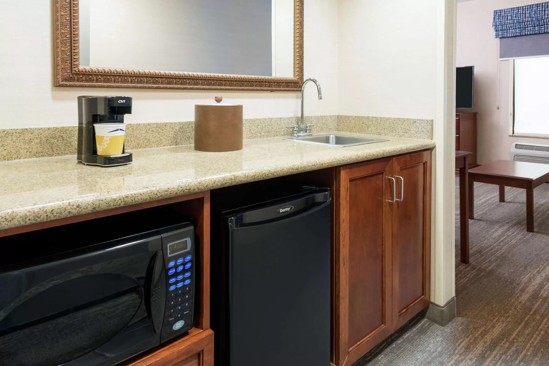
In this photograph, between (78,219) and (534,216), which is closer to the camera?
(78,219)

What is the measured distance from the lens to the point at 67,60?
52.7 inches

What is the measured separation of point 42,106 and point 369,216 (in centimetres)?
122

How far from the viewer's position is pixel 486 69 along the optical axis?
5719mm

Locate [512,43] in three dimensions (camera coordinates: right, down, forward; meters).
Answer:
(3.19, -1.87, 5.41)

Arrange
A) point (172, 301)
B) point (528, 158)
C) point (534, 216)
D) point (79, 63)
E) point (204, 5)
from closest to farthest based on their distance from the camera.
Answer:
point (172, 301), point (79, 63), point (204, 5), point (534, 216), point (528, 158)

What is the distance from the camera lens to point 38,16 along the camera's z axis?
1.28 meters

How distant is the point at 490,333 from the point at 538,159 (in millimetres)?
4297

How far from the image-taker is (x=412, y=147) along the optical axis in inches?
67.8

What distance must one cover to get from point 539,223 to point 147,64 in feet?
11.4

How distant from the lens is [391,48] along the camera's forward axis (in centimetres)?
200

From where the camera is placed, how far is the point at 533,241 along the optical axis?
3.05m

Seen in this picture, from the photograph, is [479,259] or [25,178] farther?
[479,259]

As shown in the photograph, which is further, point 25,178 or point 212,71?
point 212,71

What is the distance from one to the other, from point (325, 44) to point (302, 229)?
1.31m

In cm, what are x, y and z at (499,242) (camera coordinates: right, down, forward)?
(169, 45, 304)

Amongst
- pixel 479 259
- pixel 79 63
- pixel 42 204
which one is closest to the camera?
pixel 42 204

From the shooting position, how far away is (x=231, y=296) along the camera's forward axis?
1118mm

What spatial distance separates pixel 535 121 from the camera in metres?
5.51

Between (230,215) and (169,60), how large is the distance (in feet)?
2.73

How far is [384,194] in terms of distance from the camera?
1.65 metres

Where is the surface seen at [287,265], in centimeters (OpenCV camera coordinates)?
(4, 25, 124)

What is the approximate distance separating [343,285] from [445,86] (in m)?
1.01
